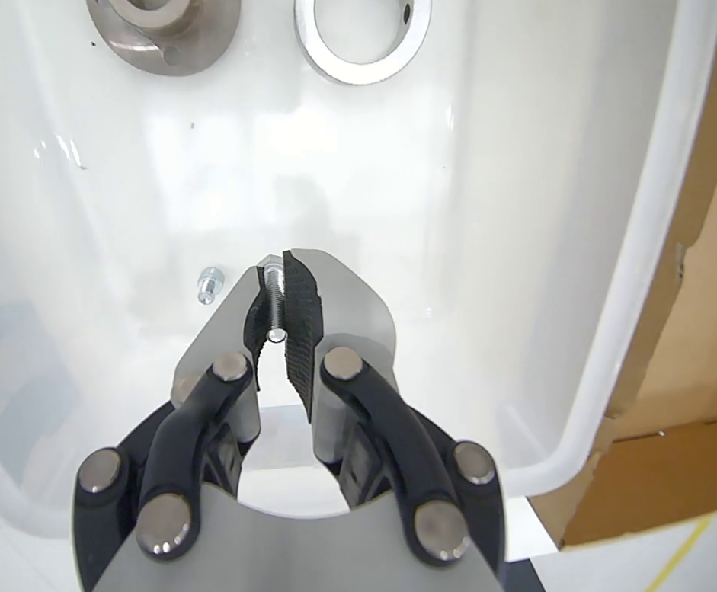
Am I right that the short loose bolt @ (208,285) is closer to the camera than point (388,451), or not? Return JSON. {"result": false}
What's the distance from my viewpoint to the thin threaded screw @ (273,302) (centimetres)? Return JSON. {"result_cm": 12.3}
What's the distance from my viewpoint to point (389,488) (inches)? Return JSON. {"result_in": 2.8}
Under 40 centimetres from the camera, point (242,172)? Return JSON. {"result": true}
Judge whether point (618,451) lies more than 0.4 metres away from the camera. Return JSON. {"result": false}
